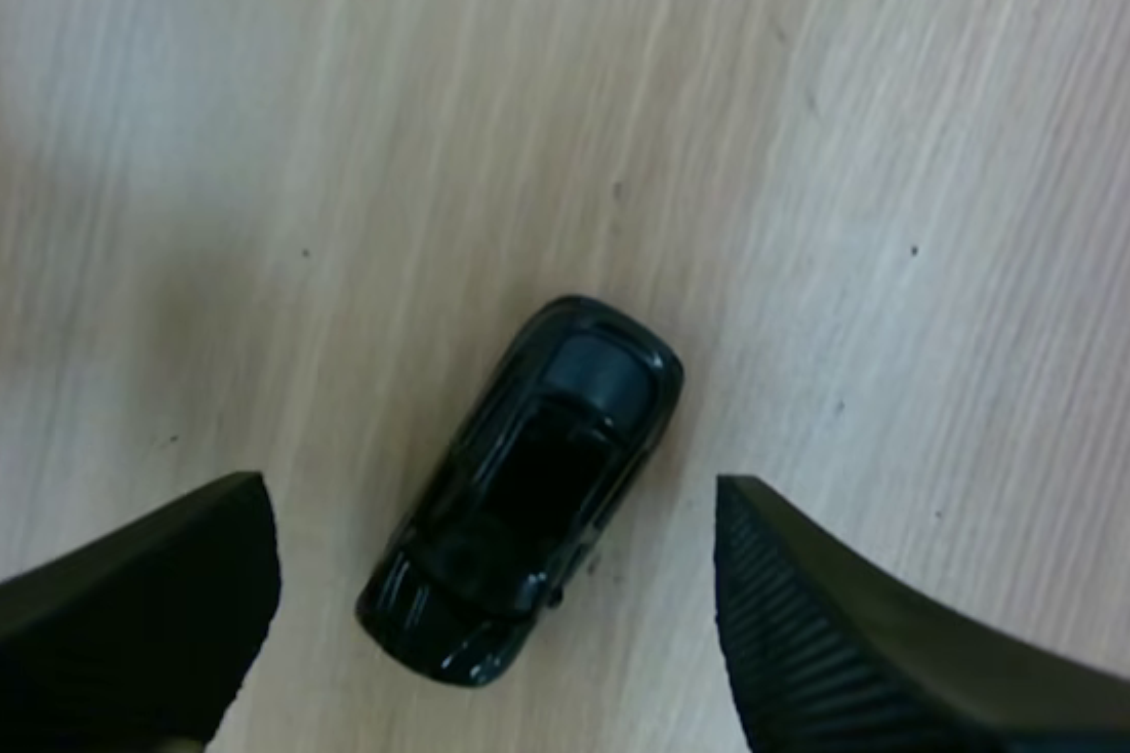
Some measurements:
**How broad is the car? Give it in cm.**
2.6 centimeters.

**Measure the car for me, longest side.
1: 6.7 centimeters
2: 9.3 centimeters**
1: 6.7 centimeters

